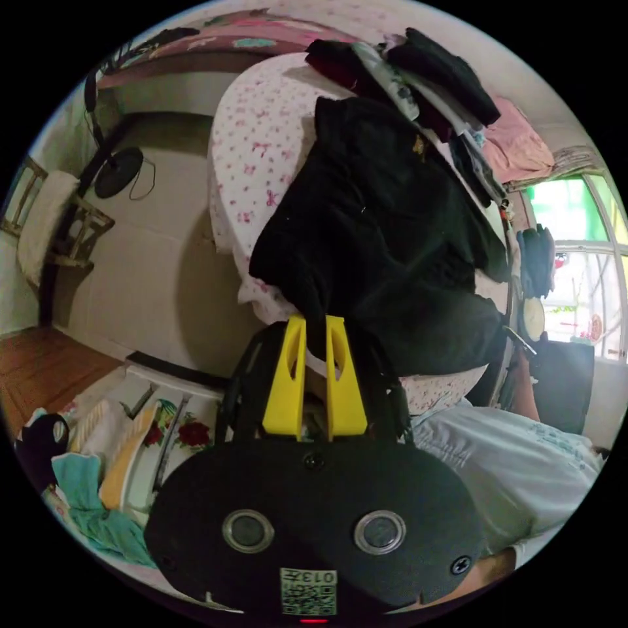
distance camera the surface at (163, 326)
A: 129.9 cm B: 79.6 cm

B

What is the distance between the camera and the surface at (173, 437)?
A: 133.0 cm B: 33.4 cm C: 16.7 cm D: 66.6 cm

B

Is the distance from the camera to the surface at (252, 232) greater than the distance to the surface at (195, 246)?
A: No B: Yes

A

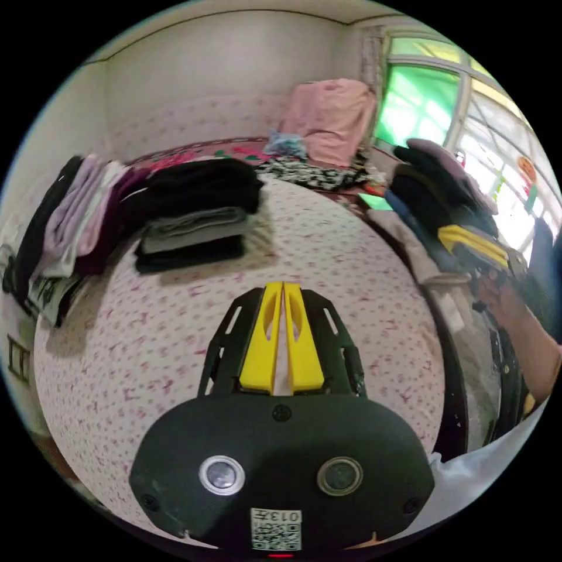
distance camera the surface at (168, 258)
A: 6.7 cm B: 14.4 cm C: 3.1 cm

B

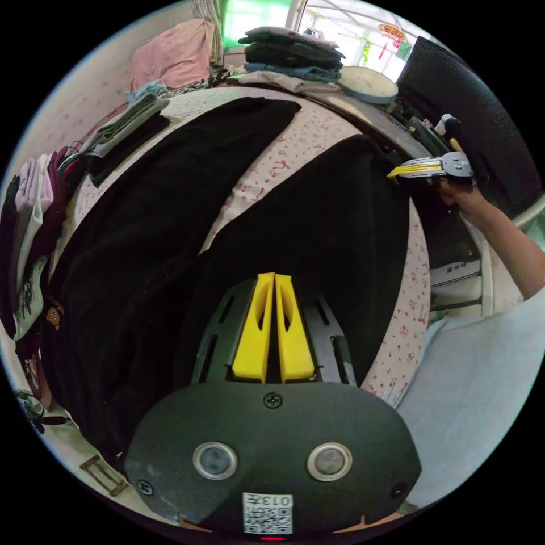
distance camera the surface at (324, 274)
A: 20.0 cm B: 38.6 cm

A

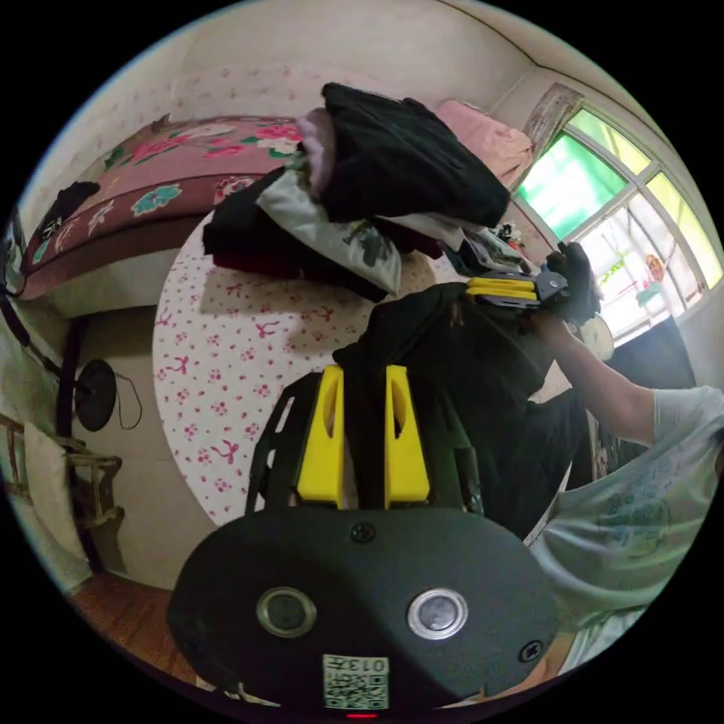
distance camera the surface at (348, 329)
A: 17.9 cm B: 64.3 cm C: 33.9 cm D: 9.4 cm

C

